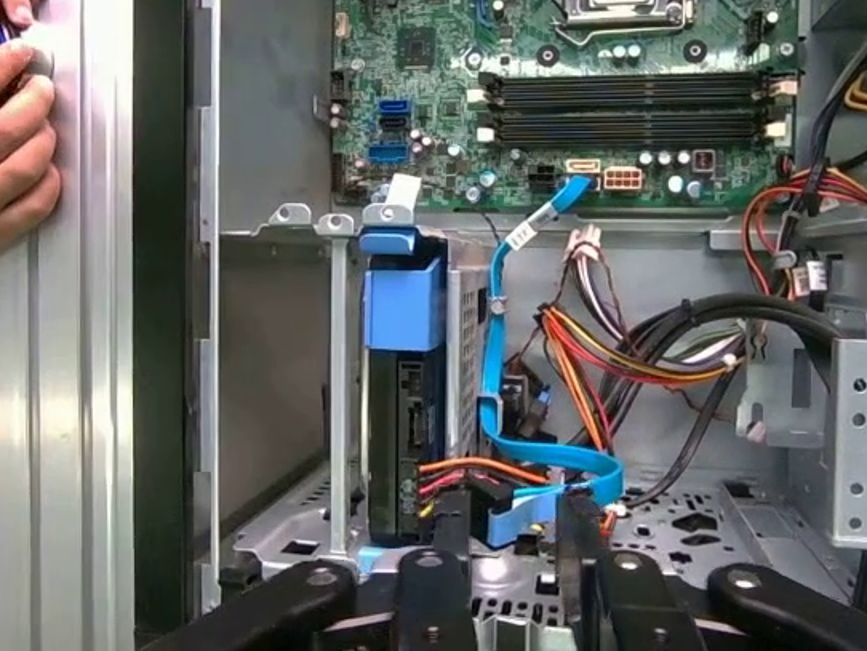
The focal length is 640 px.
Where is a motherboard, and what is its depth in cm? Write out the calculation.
Position in the image: (533, 34)
Opposite edges: (335, 47), (797, 47)
Size in the image = 797 - 335 = 462 px
Actual size ~ 24.5 cm
Distance from the camera = focal length * actual size / size in the image = 640 * 24.5 / 462 = 33.9 cm
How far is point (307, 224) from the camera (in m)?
0.21
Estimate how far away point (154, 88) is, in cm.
20.3
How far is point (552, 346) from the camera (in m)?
0.30
